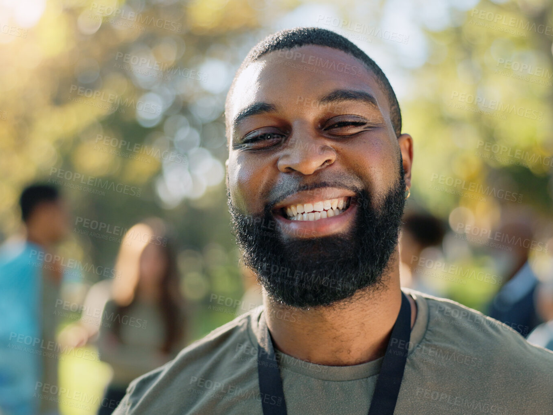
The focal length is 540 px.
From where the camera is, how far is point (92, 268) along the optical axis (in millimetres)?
24393

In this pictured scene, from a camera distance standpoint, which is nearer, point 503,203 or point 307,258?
point 307,258

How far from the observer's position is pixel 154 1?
46.0ft

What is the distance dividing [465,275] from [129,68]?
15516mm

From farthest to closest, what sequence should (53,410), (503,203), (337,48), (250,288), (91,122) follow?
(503,203) > (91,122) > (250,288) > (53,410) > (337,48)

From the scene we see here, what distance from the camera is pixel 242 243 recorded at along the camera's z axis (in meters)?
2.05

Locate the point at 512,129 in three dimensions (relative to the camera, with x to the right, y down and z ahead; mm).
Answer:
(8485, -2809, 18869)

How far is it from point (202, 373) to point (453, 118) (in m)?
22.2

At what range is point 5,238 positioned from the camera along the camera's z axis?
126ft

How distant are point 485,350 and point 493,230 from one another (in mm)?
5992

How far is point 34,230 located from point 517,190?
32.3 m

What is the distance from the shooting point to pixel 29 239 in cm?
525

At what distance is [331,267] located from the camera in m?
1.81

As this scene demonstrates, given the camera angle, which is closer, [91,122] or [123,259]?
[123,259]

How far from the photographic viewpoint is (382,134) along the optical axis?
1.99 meters

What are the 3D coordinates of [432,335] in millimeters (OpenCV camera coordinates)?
(563, 464, 1921)

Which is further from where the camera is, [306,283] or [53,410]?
[53,410]

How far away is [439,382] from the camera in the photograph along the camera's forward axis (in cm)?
178

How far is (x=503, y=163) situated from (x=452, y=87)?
12242mm

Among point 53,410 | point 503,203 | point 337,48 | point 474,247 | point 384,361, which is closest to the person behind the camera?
point 384,361

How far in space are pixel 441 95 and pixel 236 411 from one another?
19723 millimetres

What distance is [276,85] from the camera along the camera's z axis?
201 cm

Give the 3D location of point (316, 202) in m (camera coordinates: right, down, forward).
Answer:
(0.14, -0.02, 1.85)
